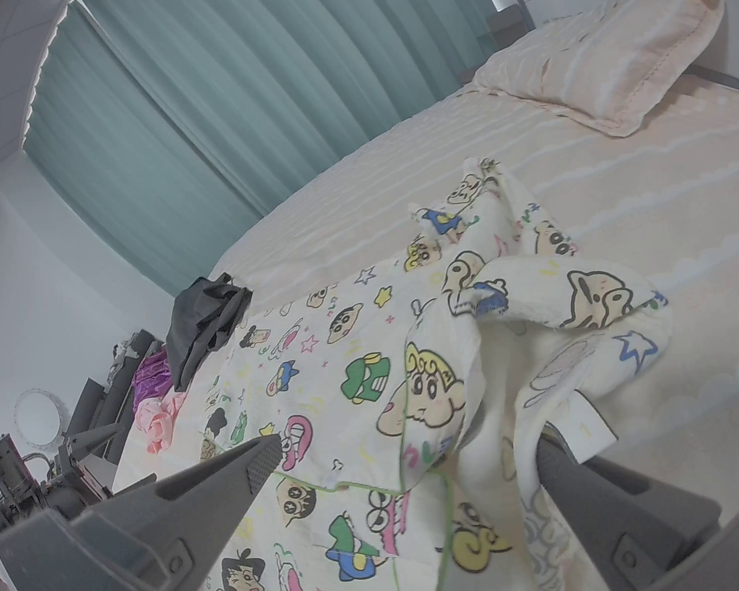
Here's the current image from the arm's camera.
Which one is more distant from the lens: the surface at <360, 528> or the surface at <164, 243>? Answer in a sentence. The surface at <164, 243>, it's more distant.
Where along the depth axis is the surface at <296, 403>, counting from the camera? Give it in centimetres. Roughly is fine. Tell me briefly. Somewhere near 23cm.
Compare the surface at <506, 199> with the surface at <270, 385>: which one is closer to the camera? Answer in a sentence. That's the surface at <506, 199>.
